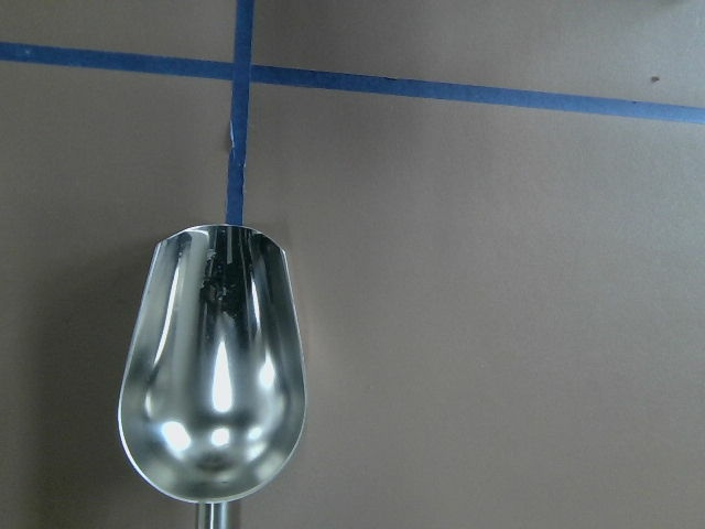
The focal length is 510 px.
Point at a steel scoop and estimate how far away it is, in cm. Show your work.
Location: (215, 352)
Edge pixels: (195, 501), (244, 227)
Apparent size = √((244 − 195)² + (501 − 227)²) = 278 px
Actual size ≈ 15.3 cm
Distance from the camera = focal length × actual size ÷ apparent size = 510 × 15.3 ÷ 278 = 28.1 cm
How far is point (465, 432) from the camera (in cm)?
32.8
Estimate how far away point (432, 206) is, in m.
0.32
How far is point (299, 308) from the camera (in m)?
0.31
